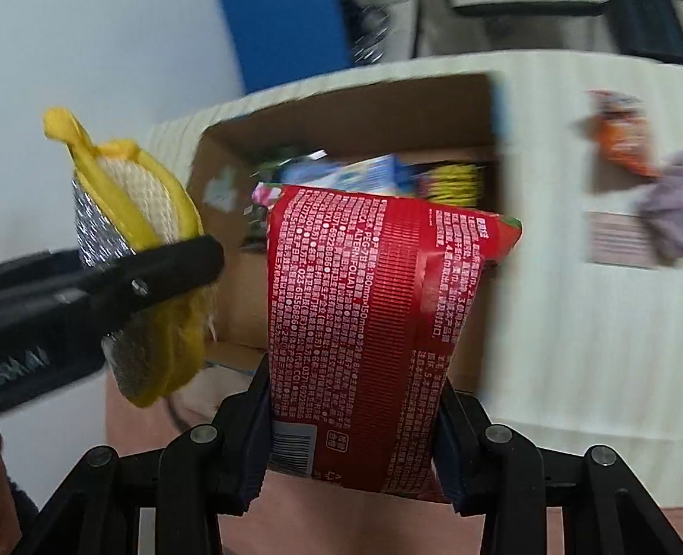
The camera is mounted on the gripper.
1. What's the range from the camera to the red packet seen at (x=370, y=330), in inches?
Approximately 3.4 in.
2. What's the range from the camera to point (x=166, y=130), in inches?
Approximately 24.8 in.
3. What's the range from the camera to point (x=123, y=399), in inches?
Approximately 22.9 in.
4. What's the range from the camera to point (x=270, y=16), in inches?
Approximately 27.8 in.
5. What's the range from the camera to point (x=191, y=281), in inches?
Approximately 4.9 in.
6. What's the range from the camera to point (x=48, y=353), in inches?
Approximately 2.5 in.
